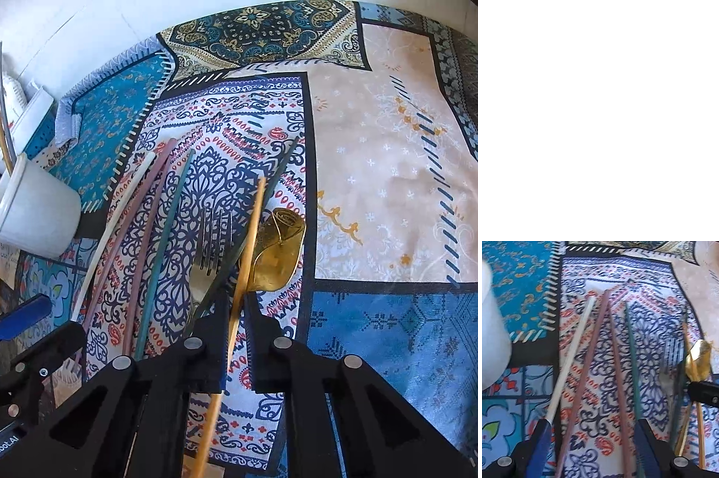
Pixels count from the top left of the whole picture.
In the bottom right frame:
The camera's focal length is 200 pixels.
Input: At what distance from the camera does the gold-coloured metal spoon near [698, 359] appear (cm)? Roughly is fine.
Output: Around 19 cm
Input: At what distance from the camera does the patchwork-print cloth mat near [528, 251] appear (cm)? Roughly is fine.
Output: Around 25 cm
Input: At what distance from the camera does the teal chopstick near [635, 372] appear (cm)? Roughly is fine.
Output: Around 19 cm
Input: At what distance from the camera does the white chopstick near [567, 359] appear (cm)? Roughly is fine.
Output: Around 18 cm
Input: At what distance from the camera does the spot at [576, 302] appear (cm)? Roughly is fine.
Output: Around 22 cm
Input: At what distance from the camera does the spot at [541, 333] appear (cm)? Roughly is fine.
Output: Around 19 cm
